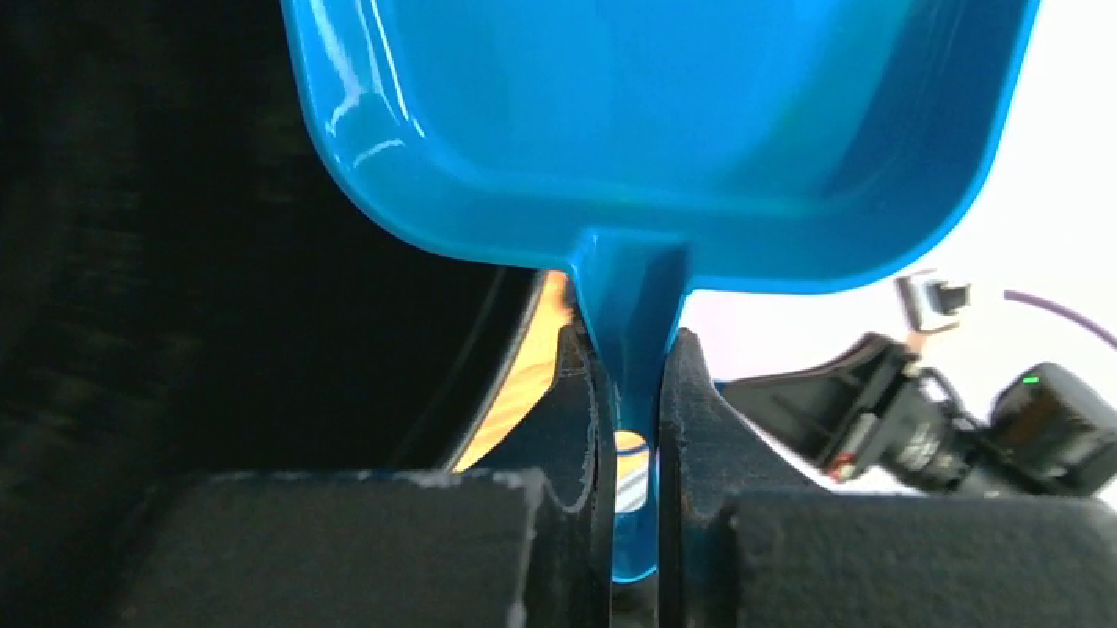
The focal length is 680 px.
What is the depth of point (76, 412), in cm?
25.4
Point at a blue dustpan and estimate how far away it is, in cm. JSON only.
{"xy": [658, 77], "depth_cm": 12.8}
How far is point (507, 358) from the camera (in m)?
0.162
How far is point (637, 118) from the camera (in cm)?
13.2
